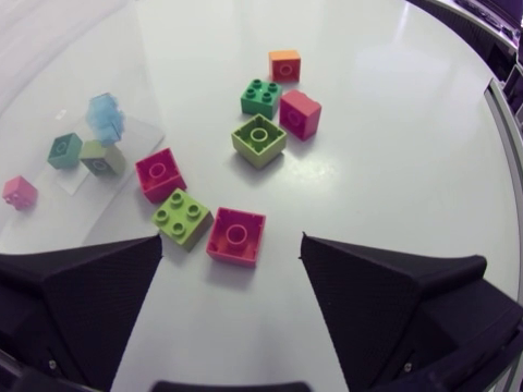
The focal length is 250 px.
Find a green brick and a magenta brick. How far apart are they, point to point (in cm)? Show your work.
Green brick: at (183, 219), depth ≈ 16.5 cm
Magenta brick: at (236, 230), depth ≈ 15.8 cm
Difference across the image ≈ 3.7 cm
Depth difference = 16.5 - 15.8 = 0.7 cm
Distance = √(difference across the image² + depth difference²) = √(3.7² + 0.7²) = 3.8 cm
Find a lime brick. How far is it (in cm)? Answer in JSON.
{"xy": [101, 158], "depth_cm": 16.9}
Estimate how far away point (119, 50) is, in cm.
13.8
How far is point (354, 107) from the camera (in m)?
0.227
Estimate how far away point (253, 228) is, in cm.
16.4
